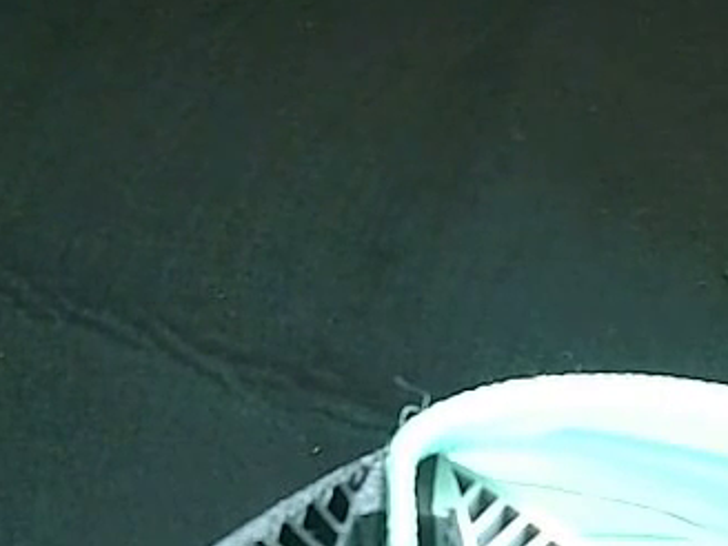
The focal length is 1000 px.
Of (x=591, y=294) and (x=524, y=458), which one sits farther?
(x=591, y=294)

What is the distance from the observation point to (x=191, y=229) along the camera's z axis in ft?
1.113

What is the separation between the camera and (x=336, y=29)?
14.23 inches

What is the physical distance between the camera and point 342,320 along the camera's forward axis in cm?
32.0

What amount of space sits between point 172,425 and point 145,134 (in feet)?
0.336

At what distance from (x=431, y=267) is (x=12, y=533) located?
0.149 metres

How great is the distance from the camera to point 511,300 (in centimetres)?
31.5

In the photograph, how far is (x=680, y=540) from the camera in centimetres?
15.3

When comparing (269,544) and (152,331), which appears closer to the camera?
(269,544)

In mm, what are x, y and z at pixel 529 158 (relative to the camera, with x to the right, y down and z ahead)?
(55, -38, 333)

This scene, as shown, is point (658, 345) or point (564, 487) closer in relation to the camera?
point (564, 487)

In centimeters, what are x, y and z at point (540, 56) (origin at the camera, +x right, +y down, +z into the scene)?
(6.1, -7.5, 34.8)

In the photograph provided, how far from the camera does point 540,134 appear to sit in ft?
1.103

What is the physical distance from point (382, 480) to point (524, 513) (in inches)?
0.89

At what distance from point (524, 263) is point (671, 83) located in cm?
8.3

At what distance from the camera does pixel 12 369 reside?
0.328 meters

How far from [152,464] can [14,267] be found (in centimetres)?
8.2

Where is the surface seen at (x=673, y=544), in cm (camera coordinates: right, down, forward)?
(4.9, 4.3, 15.3)

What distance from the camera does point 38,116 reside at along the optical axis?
1.189ft

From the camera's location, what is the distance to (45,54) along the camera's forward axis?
0.371 meters

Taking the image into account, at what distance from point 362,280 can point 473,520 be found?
0.204m
